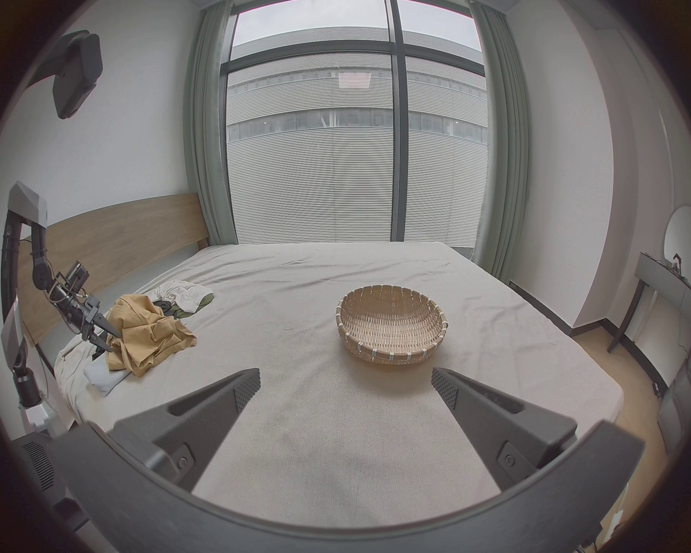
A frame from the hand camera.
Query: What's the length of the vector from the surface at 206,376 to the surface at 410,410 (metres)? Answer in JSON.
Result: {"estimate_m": 0.448}
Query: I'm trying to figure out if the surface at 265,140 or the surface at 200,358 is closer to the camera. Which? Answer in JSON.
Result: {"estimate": "surface at 200,358"}
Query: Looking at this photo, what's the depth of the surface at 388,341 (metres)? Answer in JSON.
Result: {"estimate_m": 0.460}
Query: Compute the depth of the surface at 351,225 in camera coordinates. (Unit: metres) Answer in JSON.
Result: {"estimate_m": 1.479}
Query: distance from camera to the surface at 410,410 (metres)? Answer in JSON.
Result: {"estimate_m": 0.282}
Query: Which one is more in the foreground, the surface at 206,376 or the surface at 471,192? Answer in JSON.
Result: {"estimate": "surface at 206,376"}
